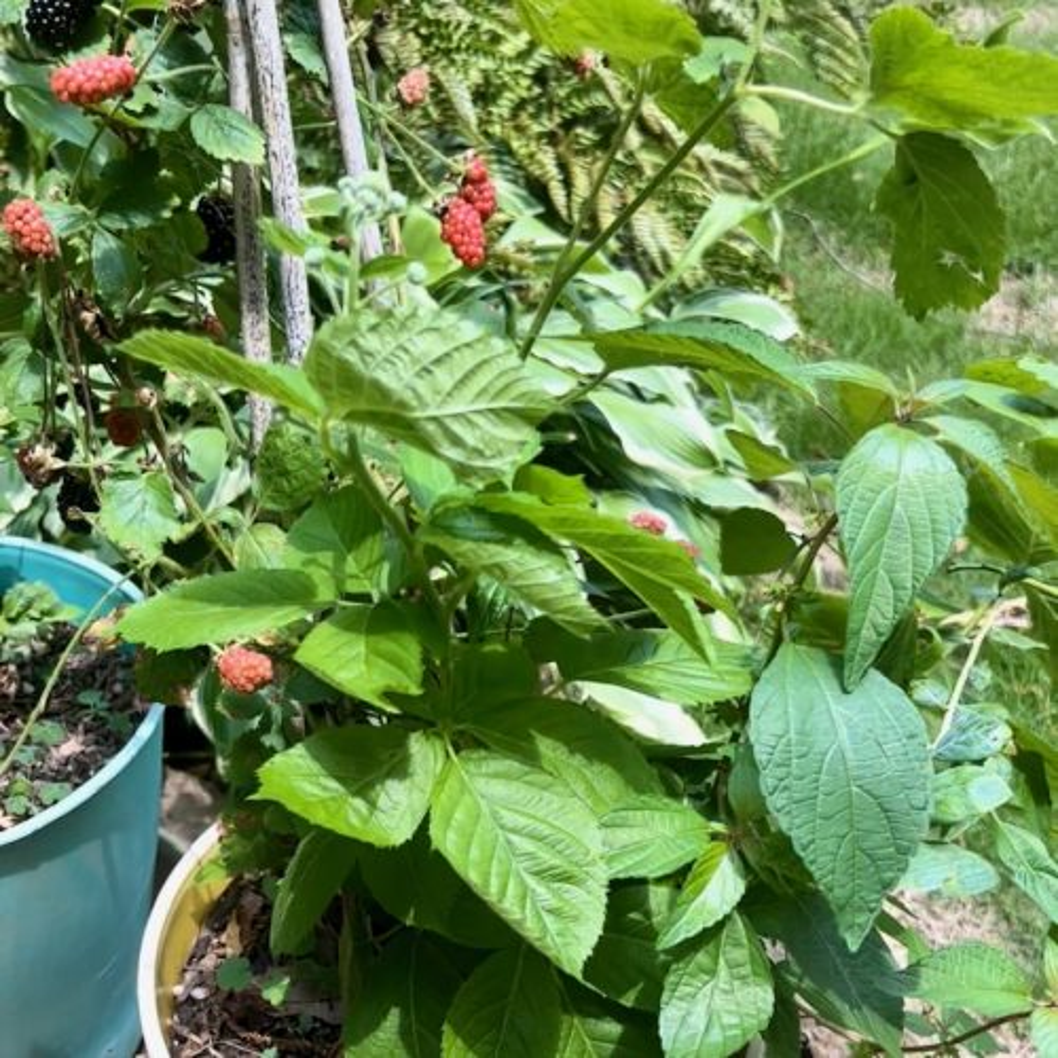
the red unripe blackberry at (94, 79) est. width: 1.3cm
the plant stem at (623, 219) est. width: 0.3cm
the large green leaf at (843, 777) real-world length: 7.7cm
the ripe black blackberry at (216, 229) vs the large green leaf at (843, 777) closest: The large green leaf
